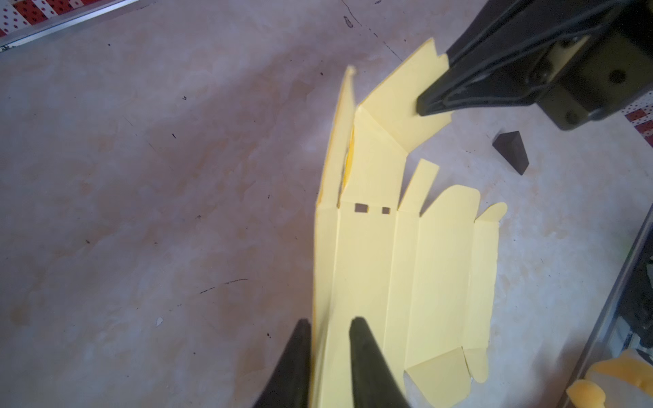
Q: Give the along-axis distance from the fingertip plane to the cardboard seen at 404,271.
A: 11.0 centimetres
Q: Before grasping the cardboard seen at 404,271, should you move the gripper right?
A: yes
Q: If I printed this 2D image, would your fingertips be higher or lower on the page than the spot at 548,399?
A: higher
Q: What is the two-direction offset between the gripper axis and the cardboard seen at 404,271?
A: right 7.4 centimetres, down 6.9 centimetres
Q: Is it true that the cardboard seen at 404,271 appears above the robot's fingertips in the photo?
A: yes
